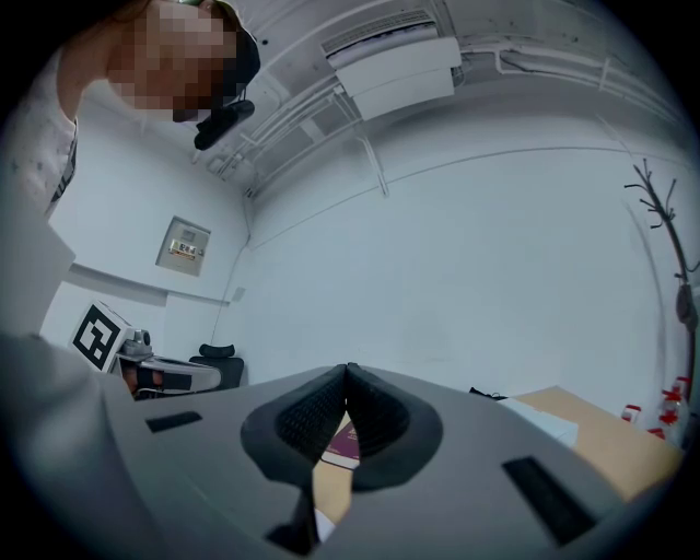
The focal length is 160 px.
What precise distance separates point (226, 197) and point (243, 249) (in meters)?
0.727

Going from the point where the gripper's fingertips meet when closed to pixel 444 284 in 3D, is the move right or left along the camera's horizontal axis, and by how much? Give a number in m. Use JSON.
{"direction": "right", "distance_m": 0.469}

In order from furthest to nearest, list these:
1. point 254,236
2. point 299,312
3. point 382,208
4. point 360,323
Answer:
1. point 254,236
2. point 299,312
3. point 382,208
4. point 360,323

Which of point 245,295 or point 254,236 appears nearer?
point 245,295

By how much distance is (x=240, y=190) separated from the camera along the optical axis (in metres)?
1.777

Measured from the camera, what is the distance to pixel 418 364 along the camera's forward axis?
706 mm

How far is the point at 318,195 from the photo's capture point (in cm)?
135.6

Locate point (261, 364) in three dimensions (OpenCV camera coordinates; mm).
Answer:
(-742, 714, 1216)

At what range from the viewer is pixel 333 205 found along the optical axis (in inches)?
48.51

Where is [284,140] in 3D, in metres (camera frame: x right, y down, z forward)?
(-0.731, -1.592, 1.464)

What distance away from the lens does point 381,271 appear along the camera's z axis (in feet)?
2.996

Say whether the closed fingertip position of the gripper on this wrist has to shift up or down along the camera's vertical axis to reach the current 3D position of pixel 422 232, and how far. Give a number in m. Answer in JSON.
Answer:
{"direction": "up", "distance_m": 0.321}

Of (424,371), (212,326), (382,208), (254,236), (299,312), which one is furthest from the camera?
(254,236)

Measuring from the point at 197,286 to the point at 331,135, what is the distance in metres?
2.016

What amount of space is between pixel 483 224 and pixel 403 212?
46.1 cm

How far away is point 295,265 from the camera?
126.8cm

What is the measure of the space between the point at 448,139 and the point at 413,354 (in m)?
1.478

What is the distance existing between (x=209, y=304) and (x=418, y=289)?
184.2 centimetres

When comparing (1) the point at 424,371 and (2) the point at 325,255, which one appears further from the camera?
(2) the point at 325,255

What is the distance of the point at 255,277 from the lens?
154.2 centimetres

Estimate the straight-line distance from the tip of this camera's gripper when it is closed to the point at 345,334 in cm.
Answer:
86.0

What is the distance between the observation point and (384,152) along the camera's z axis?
3.734ft

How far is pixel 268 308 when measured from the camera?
4.319 ft

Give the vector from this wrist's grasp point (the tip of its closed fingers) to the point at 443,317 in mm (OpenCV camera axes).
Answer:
(449, 121, 598)

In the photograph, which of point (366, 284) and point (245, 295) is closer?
point (366, 284)

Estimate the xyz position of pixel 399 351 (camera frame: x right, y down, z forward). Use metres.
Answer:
(0.250, 0.353, 0.764)

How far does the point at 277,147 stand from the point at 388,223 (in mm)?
1702
